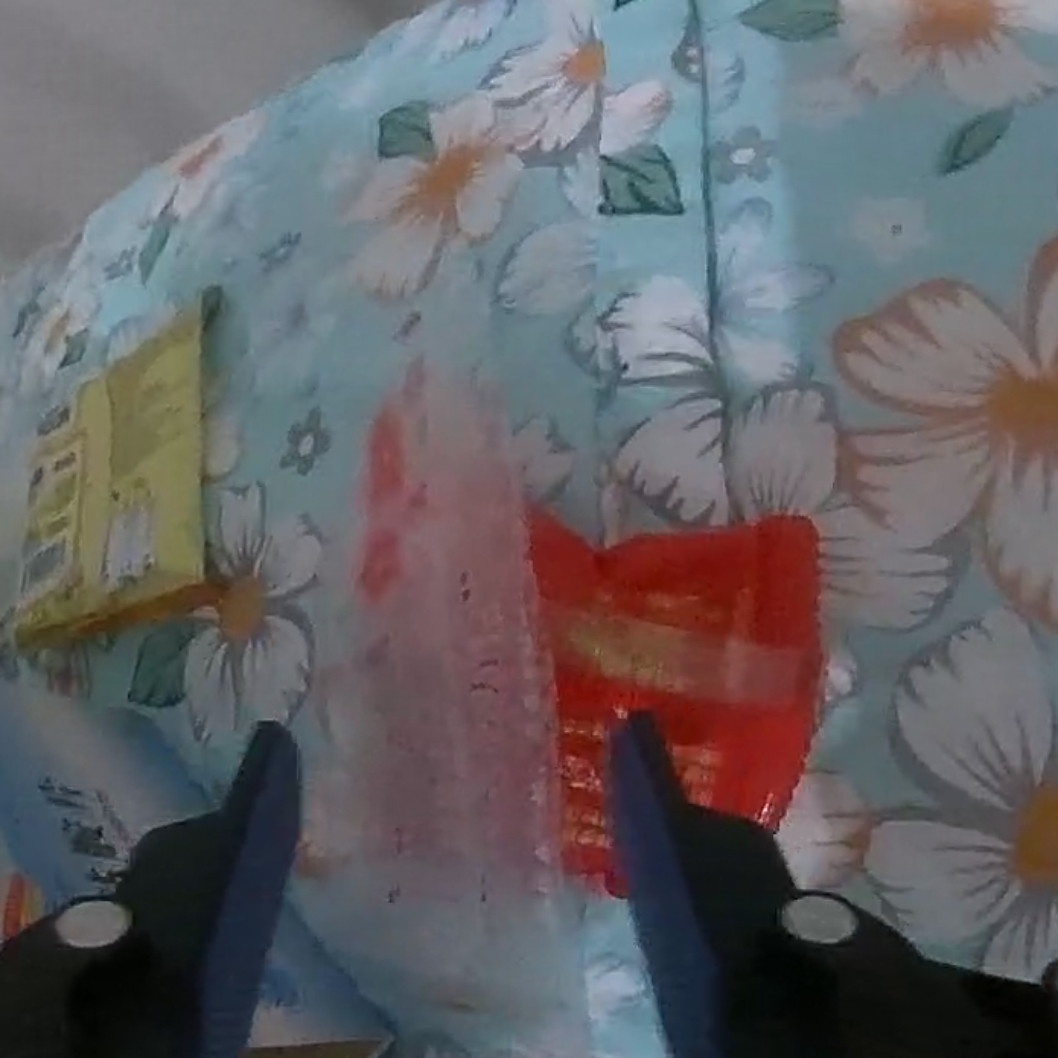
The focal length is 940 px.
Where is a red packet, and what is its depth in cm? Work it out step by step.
Location: (687, 656)
Endpoints: (554, 703), (822, 692)
Span in the image = sqrt((822 - 554)**2 + (703 - 692)**2) = 268 px
Real span ~ 4.3 cm
Distance from the camera = focal length * real span / span in the image = 940 * 4.3 / 268 = 15.1 cm
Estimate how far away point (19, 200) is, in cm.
121.1
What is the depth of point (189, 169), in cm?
33.7
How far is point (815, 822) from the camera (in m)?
0.147
